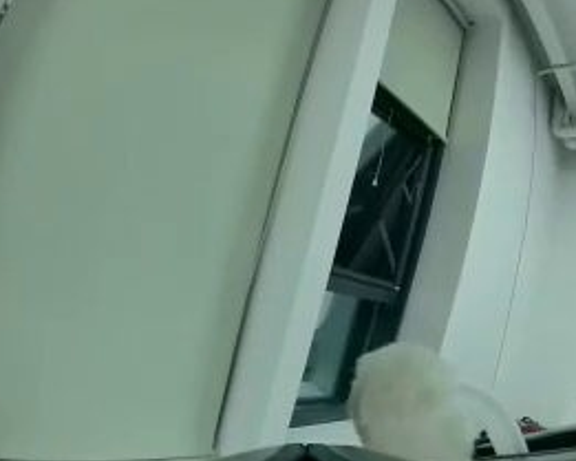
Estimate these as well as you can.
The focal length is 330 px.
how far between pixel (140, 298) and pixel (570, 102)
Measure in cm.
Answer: 294.6 centimeters.
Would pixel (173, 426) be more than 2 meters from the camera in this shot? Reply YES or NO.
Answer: NO.
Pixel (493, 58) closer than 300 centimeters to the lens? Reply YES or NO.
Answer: YES.
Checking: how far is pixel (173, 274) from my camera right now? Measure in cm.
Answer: 83.6 centimeters.
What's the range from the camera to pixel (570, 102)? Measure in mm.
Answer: 1967 millimeters.
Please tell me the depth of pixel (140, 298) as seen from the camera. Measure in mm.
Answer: 788 millimeters.
